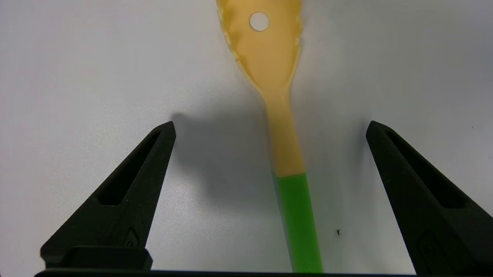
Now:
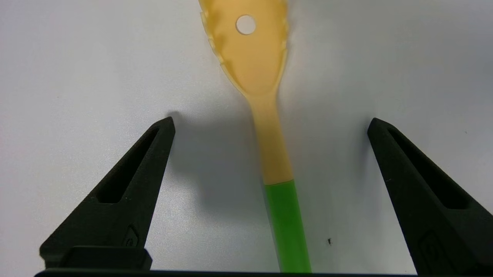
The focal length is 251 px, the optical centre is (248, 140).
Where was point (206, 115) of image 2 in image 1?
[220, 109]
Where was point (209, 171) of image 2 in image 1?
[222, 164]
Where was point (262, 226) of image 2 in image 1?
[273, 217]
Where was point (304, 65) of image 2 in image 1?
[315, 62]
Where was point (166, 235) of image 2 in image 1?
[181, 226]
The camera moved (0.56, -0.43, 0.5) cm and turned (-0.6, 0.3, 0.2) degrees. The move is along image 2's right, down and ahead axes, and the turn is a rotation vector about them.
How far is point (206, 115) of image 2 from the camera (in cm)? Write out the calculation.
Same point in image 1: (220, 109)
Lens distortion: small
With the camera's turn undone = (220, 109) rotated by (0.6, -0.3, -0.2) degrees = (219, 106)
Disparity in x = 219 - 206 = 13 px
Pixels from centre = 219 - 248 = -29 px
Depth = (focal length * move right - pixels from centre * move ahead) / disparity = (251 * 0.56 - (-29) * 0.5) / 13 = (140.56 - (-14.5)) / 13 = 155.06 / 13 = 11.9 cm
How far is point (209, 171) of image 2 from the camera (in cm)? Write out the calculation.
Same point in image 1: (222, 164)
Lens distortion: small
With the camera's turn undone = (222, 164) rotated by (0.6, -0.3, -0.2) degrees = (221, 161)
Disparity in x = 221 - 209 = 12 px
Pixels from centre = 221 - 248 = -27 px
Depth = (focal length * move right - pixels from centre * move ahead) / disparity = (251 * 0.56 - (-27) * 0.5) / 12 = (140.56 - (-13.5)) / 12 = 154.06 / 12 = 12.8 cm
